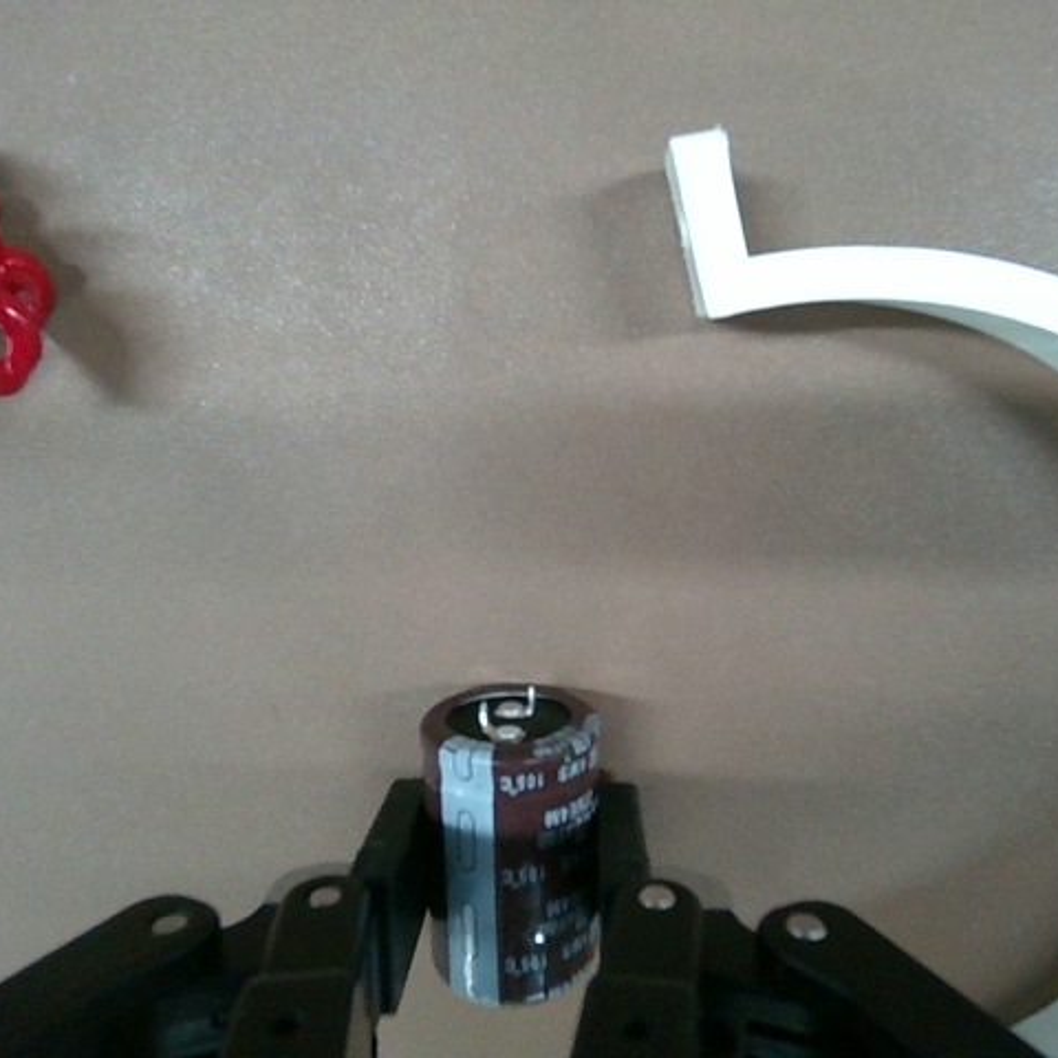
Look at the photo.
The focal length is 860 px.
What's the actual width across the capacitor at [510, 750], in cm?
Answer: 2.4 cm
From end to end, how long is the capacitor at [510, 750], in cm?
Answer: 5.2 cm
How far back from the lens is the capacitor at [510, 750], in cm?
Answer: 13.1 cm
